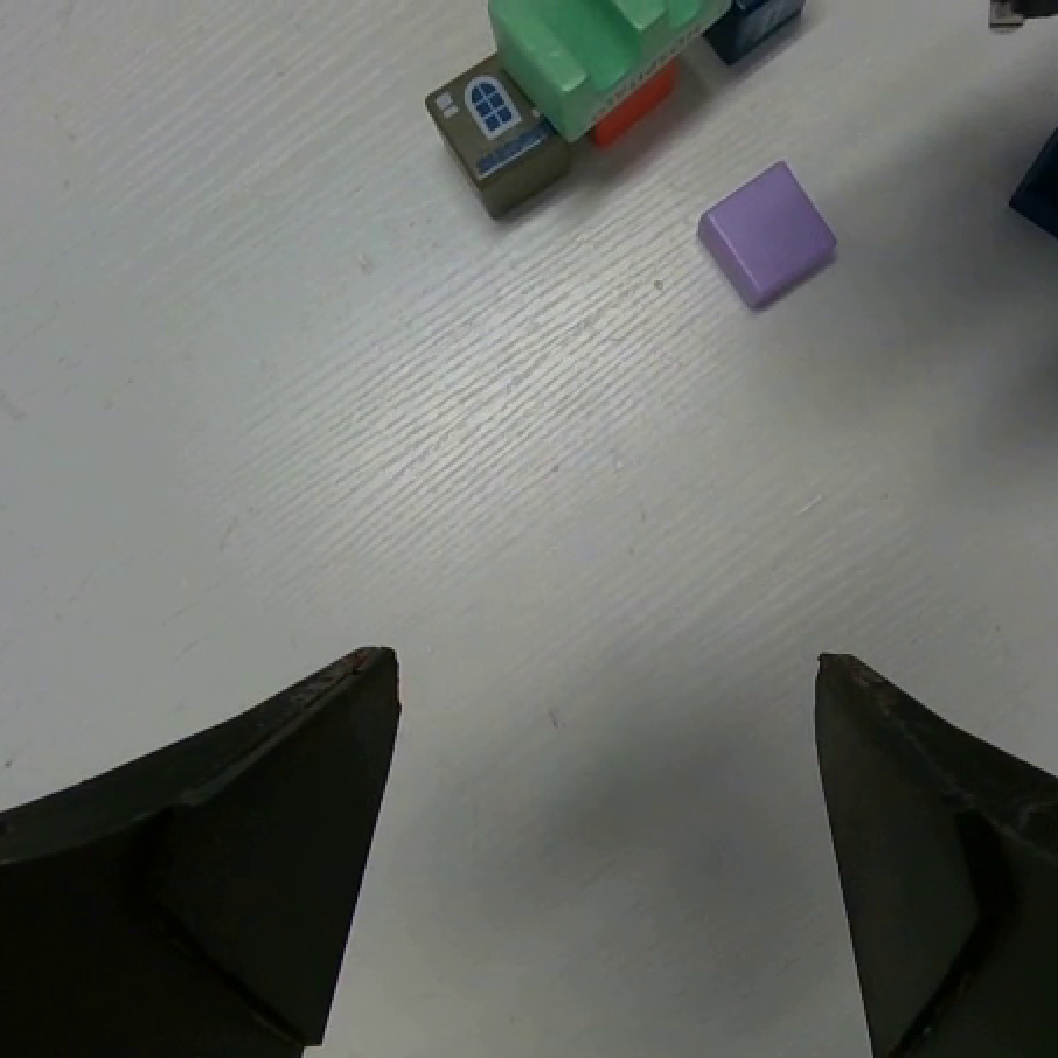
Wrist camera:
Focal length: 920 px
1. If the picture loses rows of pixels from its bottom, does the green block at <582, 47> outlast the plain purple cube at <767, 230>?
yes
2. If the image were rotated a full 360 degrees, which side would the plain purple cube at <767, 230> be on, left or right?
right
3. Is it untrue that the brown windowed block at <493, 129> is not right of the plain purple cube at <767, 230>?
no
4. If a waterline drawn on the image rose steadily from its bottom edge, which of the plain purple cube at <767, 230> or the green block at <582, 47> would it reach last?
the green block
